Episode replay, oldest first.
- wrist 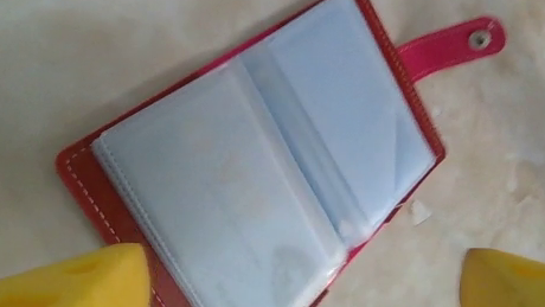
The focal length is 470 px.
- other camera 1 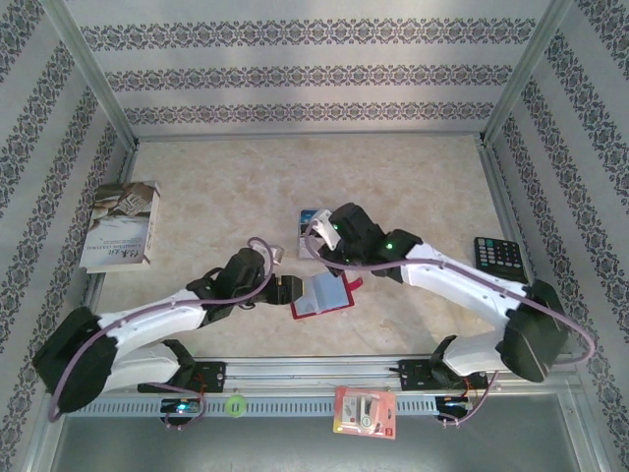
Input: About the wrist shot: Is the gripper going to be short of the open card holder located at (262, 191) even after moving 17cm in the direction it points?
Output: No.
